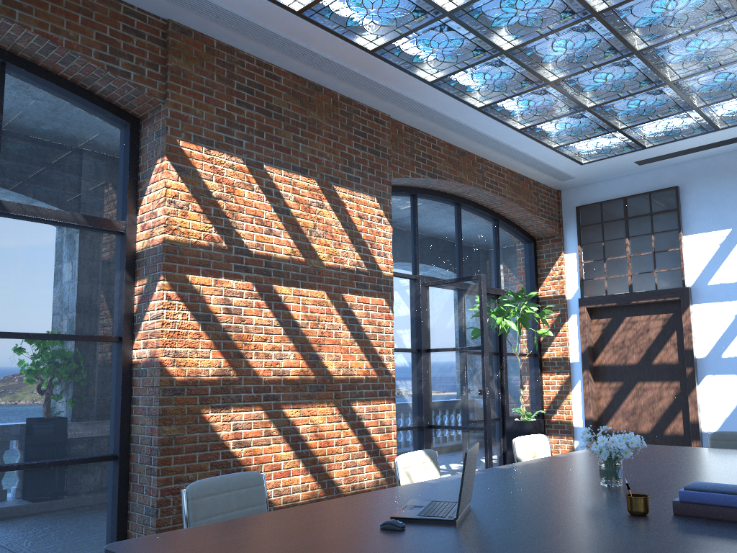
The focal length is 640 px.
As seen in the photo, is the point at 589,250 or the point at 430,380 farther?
the point at 589,250

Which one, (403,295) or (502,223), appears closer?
(403,295)

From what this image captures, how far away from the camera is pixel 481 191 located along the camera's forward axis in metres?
7.68

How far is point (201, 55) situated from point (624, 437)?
393cm

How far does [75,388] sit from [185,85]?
230 centimetres

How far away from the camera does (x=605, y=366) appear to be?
8441mm

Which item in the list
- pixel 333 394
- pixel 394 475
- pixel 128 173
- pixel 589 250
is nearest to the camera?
pixel 128 173

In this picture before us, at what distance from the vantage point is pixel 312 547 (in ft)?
7.12

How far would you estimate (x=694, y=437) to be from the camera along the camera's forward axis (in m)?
7.50

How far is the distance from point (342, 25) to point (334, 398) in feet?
9.78

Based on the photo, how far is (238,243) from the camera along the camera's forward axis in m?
4.89

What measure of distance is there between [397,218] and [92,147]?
3.38 meters

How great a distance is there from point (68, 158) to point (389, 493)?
10.6 ft

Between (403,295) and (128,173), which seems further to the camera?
(403,295)

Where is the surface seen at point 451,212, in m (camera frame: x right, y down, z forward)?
(1.02, -1.10, 7.84)

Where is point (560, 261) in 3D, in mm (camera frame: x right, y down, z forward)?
(2673, -560, 8887)

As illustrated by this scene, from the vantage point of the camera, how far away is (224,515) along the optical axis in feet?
9.92

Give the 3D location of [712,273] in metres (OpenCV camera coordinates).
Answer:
(4.09, -0.34, 7.58)

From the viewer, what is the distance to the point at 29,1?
395 cm

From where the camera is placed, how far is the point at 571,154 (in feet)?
25.0

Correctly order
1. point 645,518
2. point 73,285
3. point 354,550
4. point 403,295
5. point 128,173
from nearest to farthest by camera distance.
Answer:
1. point 354,550
2. point 645,518
3. point 73,285
4. point 128,173
5. point 403,295

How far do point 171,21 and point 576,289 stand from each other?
245 inches

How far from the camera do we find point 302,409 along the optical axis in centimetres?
520
